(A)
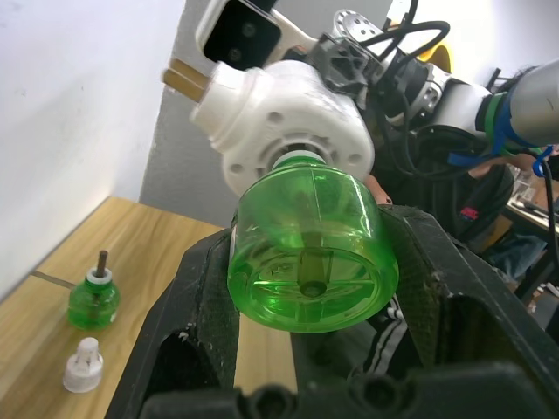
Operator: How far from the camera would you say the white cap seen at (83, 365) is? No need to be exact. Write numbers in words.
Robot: twenty-eight centimetres
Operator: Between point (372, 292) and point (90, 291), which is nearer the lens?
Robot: point (372, 292)
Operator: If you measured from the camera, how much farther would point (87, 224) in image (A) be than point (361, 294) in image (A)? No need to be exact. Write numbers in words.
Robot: thirty-eight centimetres
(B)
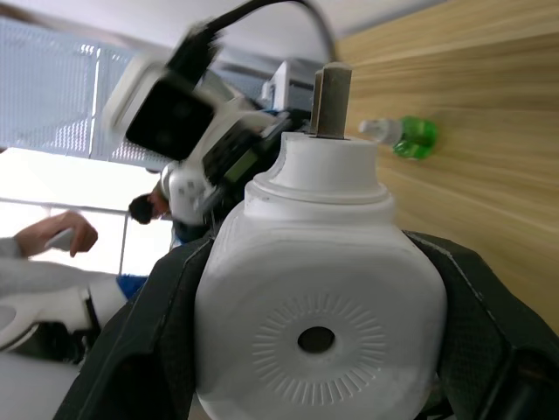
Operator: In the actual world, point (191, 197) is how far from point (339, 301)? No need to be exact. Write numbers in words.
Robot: twenty-two centimetres
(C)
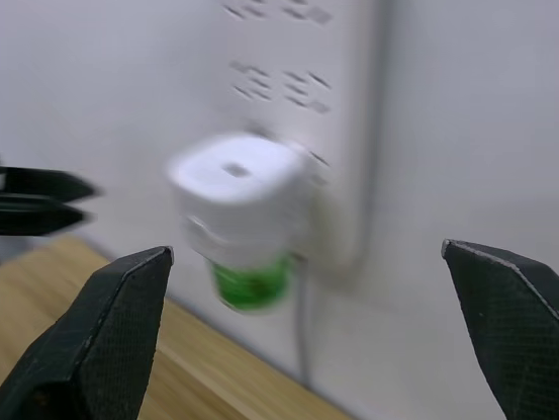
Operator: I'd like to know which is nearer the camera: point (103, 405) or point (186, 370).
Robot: point (103, 405)
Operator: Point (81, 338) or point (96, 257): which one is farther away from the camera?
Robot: point (96, 257)
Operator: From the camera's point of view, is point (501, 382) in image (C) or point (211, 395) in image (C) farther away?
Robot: point (211, 395) in image (C)
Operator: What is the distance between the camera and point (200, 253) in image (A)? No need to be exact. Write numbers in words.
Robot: eight centimetres
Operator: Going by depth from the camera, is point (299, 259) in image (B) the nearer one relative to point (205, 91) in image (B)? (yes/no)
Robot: yes
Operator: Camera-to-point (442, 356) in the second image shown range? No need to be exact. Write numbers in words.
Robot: eight centimetres
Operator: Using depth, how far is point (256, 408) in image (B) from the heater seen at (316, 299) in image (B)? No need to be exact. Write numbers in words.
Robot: three centimetres
